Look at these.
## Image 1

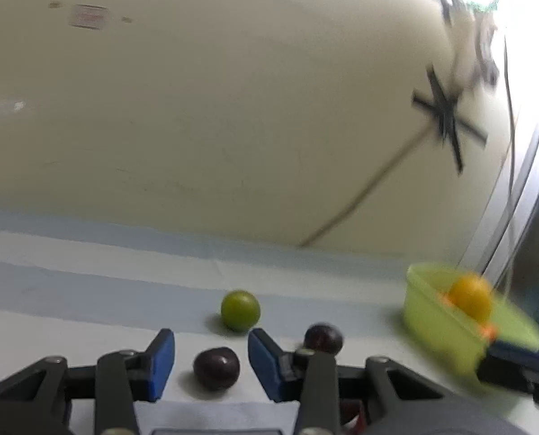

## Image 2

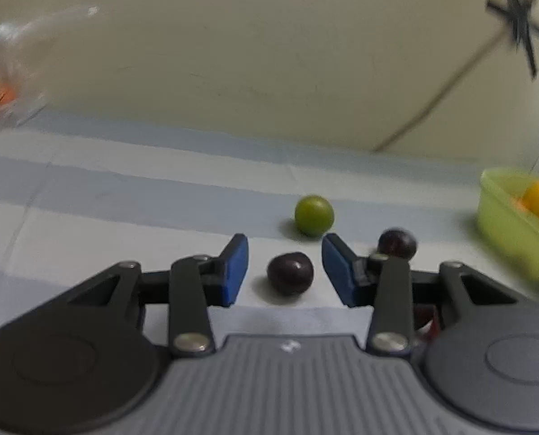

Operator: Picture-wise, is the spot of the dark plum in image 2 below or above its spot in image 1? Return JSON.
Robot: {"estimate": "above"}
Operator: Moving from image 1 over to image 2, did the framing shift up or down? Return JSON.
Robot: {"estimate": "down"}
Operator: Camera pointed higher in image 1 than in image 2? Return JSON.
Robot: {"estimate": "yes"}
